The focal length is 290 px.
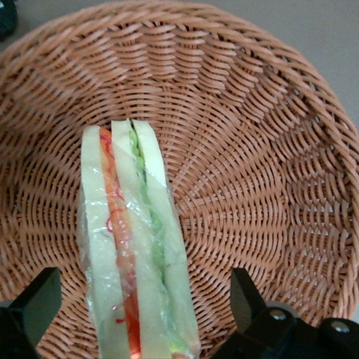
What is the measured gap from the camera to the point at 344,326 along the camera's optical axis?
0.321 ft

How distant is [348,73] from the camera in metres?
0.24

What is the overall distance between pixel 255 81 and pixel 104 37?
10.2 centimetres

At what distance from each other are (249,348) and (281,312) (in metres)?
0.03

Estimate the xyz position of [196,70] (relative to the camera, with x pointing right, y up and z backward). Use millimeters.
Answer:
(12, 77, -205)

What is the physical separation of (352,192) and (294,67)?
0.09 meters

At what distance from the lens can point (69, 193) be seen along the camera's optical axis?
0.732 feet

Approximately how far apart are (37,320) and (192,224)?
0.13 meters

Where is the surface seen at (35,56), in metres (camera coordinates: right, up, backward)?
(-0.087, 0.074, -0.172)

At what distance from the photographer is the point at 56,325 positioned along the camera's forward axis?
0.754 feet

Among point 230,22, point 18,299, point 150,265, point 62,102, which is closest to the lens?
point 18,299

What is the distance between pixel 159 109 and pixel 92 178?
82mm

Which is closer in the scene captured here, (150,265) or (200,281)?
(150,265)

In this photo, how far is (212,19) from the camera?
0.17m

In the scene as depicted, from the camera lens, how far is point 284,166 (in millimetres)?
228

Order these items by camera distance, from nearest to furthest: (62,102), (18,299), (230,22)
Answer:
(18,299), (230,22), (62,102)

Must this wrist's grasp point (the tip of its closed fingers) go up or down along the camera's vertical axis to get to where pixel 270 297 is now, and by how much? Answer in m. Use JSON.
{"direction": "down", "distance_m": 0.042}

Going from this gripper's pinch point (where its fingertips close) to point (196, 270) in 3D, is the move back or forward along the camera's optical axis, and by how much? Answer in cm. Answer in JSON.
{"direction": "forward", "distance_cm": 7.0}

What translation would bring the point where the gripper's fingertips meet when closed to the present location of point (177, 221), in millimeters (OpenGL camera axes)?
(17, 31, -1)

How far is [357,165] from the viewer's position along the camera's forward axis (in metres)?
0.19

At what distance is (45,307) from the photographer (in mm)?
128

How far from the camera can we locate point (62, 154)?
0.714 ft

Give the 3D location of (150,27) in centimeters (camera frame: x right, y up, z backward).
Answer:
(-1.8, 9.3, -17.8)

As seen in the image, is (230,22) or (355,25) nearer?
(230,22)

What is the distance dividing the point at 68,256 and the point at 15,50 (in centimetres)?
15.1

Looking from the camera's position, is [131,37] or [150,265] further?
[131,37]

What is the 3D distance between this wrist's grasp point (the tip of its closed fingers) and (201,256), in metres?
0.08
